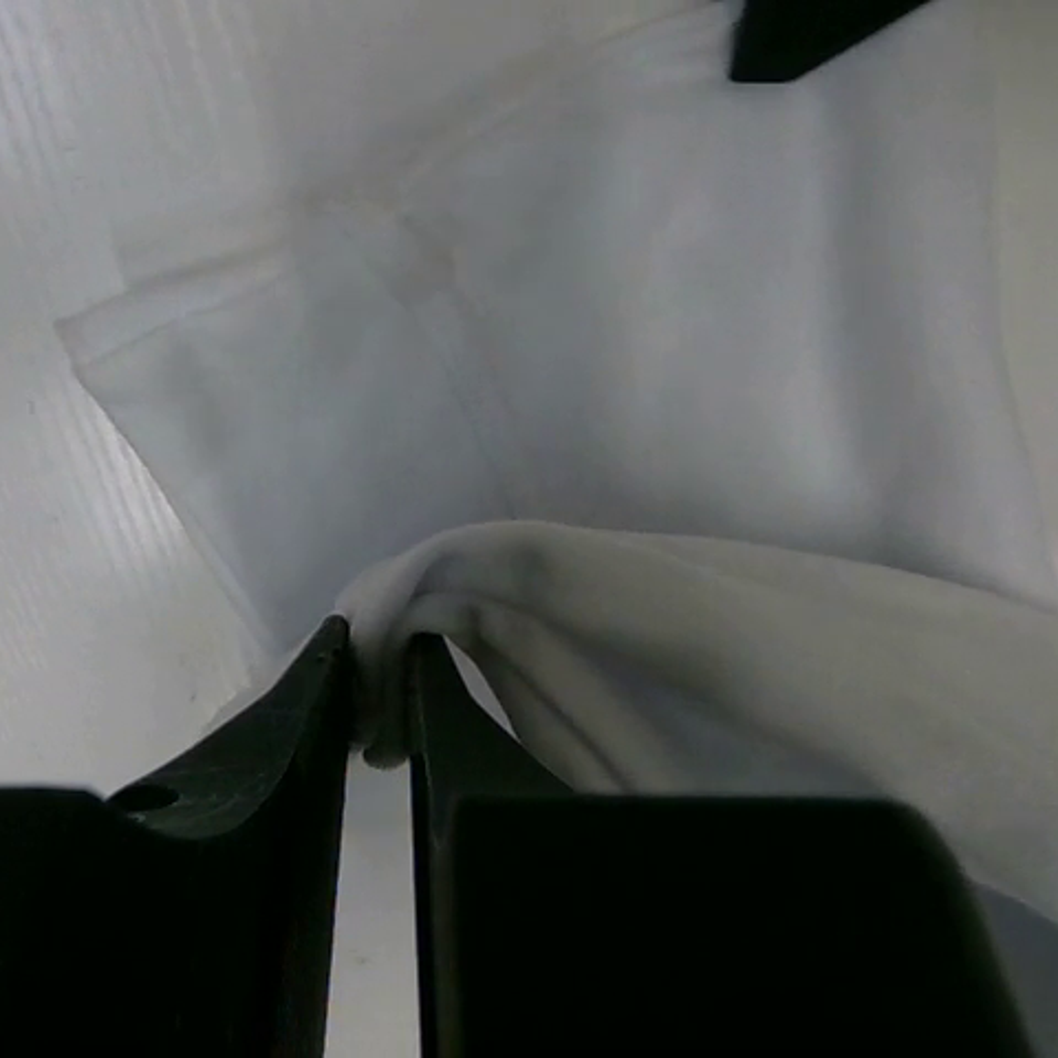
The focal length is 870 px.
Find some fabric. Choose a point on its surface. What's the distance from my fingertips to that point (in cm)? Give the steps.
Where the fingertips would meet: pixel (382, 634), depth ≈ 14.9 cm
Fabric: pixel (657, 296), depth ≈ 18.9 cm
Forward = object depth - fingertip depth = 18.9 - 14.9 = 4.0 cm
Right of the fingertips ≈ 5.9 cm
Down from the fingertips ≈ -6.9 cm
Straight-line distance = √(forward² + right² + down²) = √(4.0² + 5.9² + (-6.9)²) = 9.9 cm
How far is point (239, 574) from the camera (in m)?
0.23
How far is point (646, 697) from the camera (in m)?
0.21
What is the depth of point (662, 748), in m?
0.21
